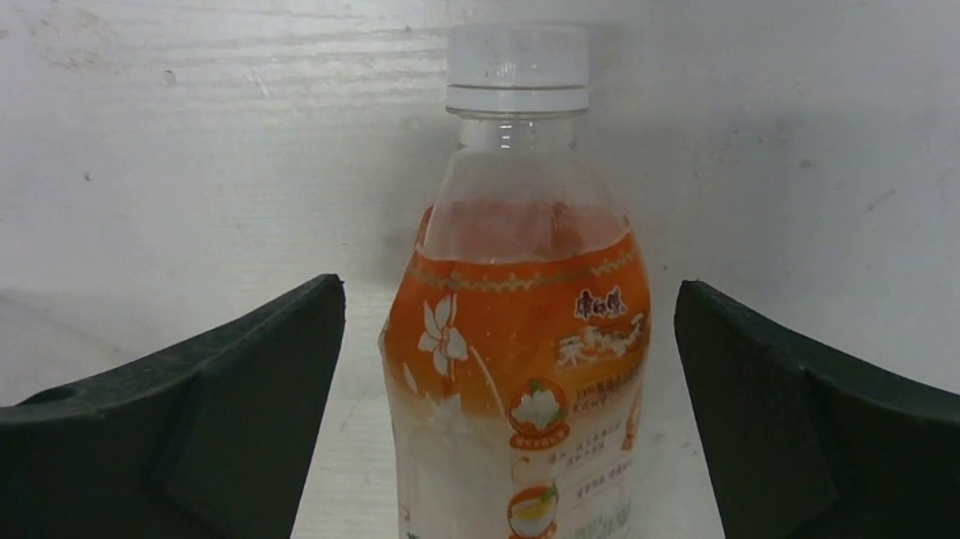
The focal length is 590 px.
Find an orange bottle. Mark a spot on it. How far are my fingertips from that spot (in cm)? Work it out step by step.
Where the fingertips would meet: pixel (508, 284), depth ≈ 14.9 cm
Orange bottle: pixel (513, 336), depth ≈ 11.3 cm
Forward = object depth - fingertip depth = 11.3 - 14.9 = -3.6 cm
Right of the fingertips ≈ 0.2 cm
Down from the fingertips ≈ 0.5 cm
Distance = √(forward² + right² + down²) = √((-3.6)² + 0.2² + 0.5²) = 3.6 cm
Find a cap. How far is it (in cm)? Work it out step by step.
Position in the image: (518, 63)
Edge pixels: (448, 67), (587, 67)
Apparent size = 587 - 448 = 139 px
Real size ≈ 2.9 cm
Distance = focal length × real size / apparent size = 590 × 2.9 / 139 = 12.3 cm
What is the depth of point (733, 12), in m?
0.152
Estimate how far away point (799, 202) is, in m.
0.166
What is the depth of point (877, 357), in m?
0.181
